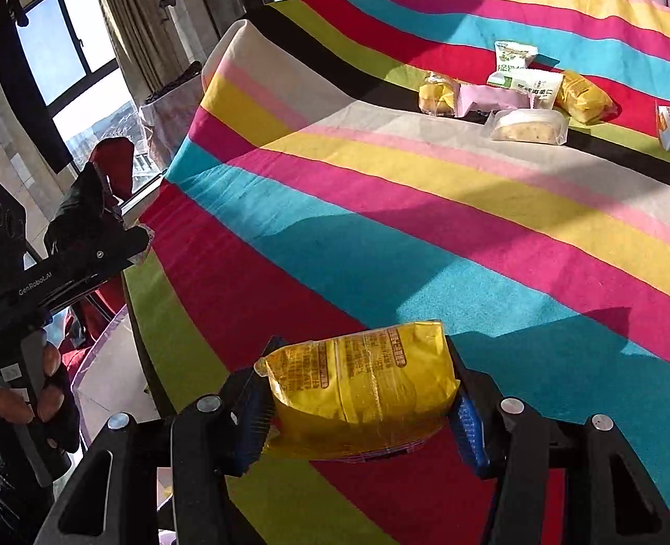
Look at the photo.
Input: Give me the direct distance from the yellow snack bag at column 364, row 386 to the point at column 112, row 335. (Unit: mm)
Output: 534 millimeters.
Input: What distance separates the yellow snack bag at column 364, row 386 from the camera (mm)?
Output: 86 millimeters.
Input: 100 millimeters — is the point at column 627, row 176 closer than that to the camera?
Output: No.
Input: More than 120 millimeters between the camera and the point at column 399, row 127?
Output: Yes.
